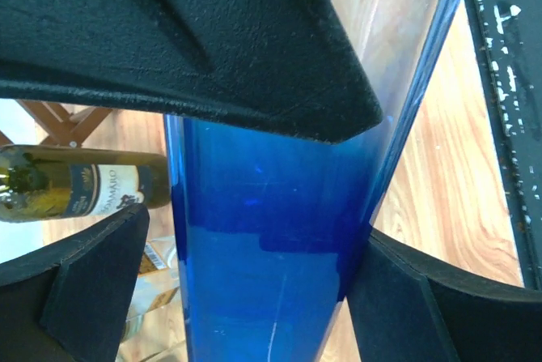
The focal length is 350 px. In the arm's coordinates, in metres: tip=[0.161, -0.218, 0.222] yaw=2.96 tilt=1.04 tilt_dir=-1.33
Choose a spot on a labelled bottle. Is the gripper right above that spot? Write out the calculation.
Labelled bottle: pixel (29, 183)
Where the gripper would land: (374, 199)
Error right in the image ≈ -0.246 m
Error up in the image ≈ 0.009 m
Image right, in the arm's axes = (cos(yaw), sin(yaw)) = (cos(2.96), sin(2.96)) = (-0.984, 0.181)
Image up, in the arm's axes = (-sin(yaw), cos(yaw)) = (-0.181, -0.984)
Move = error right × image right + error up × image up = -0.246 × (-0.984, 0.181) + 0.009 × (-0.181, -0.984) = (0.240, -0.053) m
New position = tip + move = (0.161, -0.218) + (0.240, -0.053) = (0.401, -0.271) m
Length of the move = √(0.240² + (-0.053)²) = 0.246 m
Lined up (within 0.02 m)? 0.246 ≥ 0.02, so no
